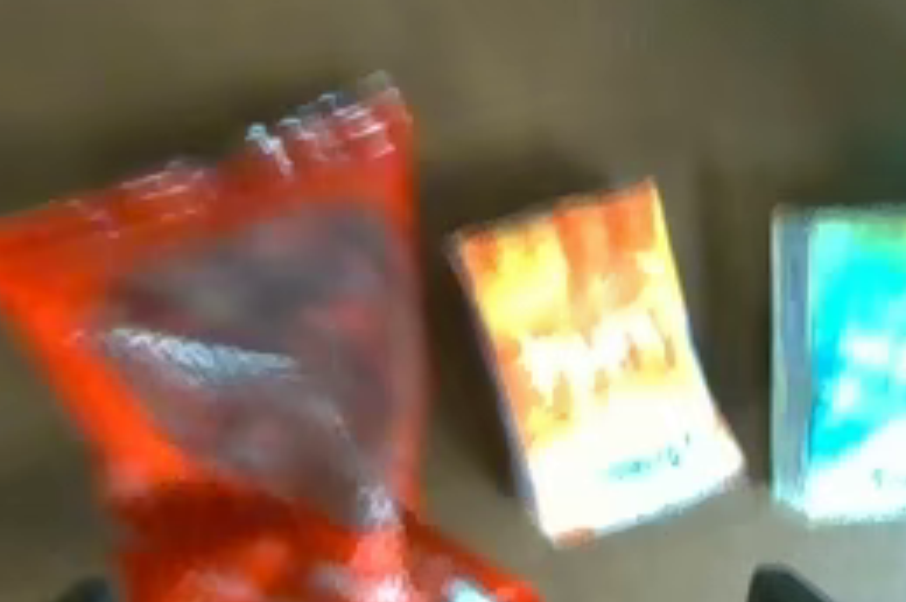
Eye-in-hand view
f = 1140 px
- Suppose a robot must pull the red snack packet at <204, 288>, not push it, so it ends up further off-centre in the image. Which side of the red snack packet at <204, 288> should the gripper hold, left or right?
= left
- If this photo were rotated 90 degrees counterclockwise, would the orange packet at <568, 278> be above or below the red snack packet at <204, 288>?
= above
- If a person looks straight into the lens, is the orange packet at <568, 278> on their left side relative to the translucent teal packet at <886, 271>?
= no
